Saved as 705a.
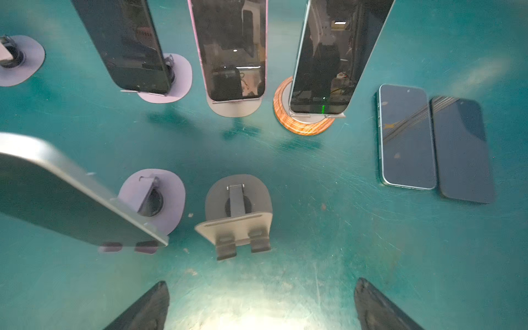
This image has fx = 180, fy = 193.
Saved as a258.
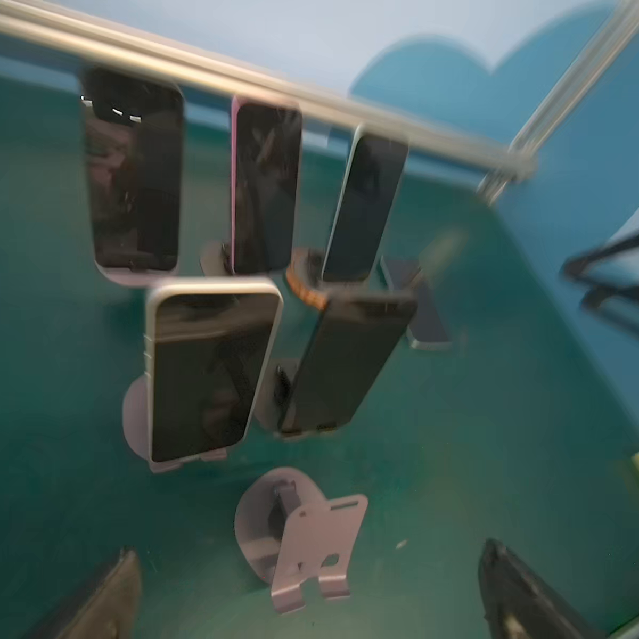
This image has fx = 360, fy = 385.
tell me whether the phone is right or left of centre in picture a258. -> left
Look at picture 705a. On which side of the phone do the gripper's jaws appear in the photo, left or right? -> left
